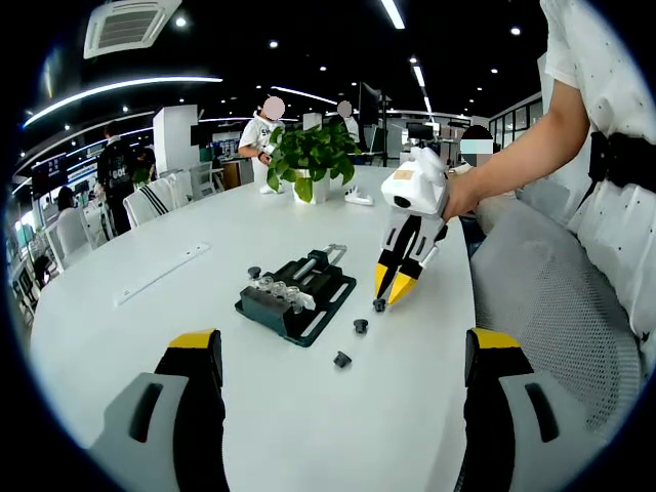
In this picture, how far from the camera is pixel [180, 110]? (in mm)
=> 3641mm
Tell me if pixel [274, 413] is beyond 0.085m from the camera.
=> Yes
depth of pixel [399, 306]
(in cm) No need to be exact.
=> 30cm
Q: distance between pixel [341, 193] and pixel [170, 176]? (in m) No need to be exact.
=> 0.92m
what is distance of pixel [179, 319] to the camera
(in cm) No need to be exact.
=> 26cm
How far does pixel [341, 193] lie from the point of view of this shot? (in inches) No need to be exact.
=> 37in
